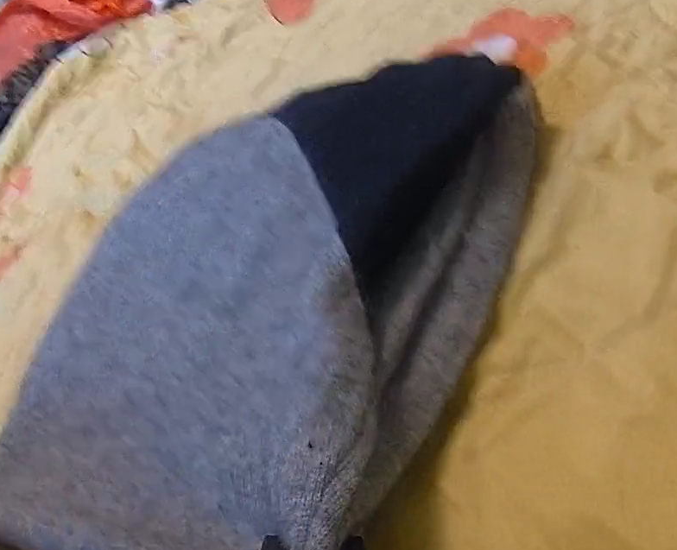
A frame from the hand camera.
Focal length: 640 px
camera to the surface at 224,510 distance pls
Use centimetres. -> 15.1 cm.
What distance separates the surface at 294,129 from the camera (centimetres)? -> 27.4 cm.
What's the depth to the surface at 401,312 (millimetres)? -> 198 mm.
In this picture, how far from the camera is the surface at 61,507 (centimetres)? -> 17.9 cm.
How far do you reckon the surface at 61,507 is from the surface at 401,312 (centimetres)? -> 12.3 cm.
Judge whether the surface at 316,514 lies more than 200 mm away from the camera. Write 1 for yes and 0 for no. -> 0
